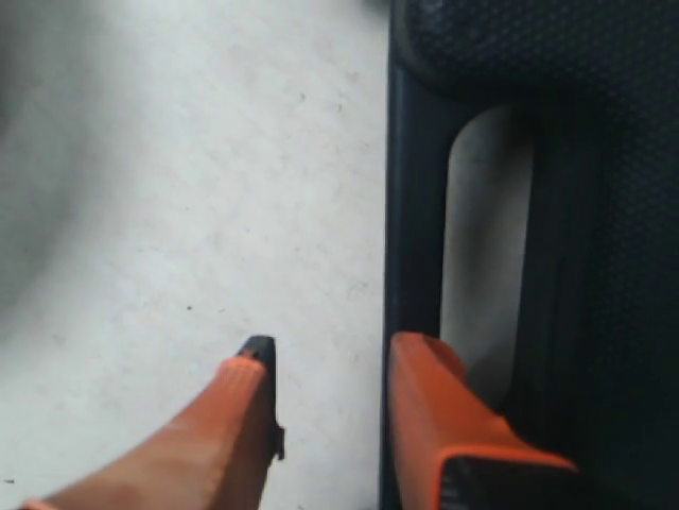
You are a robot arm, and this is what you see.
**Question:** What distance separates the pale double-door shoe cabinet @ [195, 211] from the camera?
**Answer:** I'd need a view that shows the pale double-door shoe cabinet, and this one doesn't.

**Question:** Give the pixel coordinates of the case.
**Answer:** [594, 159]

